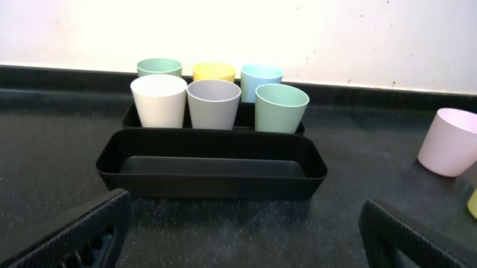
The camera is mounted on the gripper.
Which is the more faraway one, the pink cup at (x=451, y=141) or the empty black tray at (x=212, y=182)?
The pink cup.
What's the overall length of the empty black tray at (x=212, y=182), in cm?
About 27.2 centimeters.
